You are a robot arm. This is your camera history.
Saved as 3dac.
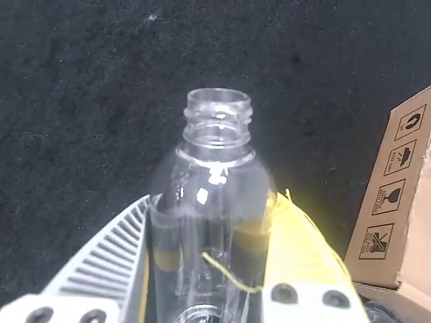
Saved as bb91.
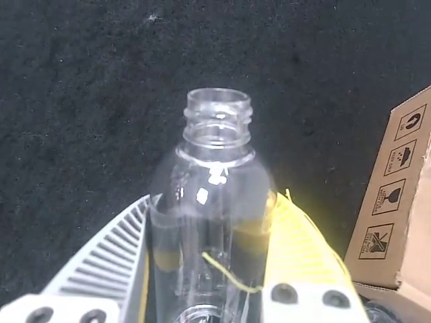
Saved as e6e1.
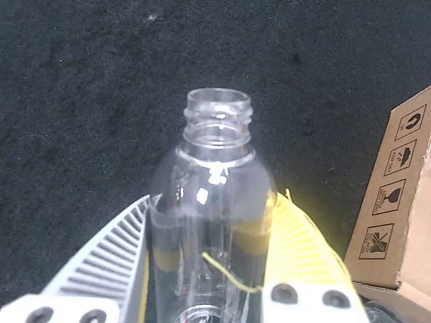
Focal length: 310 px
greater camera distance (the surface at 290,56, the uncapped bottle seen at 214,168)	the surface at 290,56
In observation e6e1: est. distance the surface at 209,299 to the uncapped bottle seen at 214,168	0.045 metres
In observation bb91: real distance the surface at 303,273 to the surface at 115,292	0.052 metres
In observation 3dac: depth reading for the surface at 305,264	0.091 metres
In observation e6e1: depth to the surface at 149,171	0.202 metres
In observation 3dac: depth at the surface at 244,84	0.237 metres
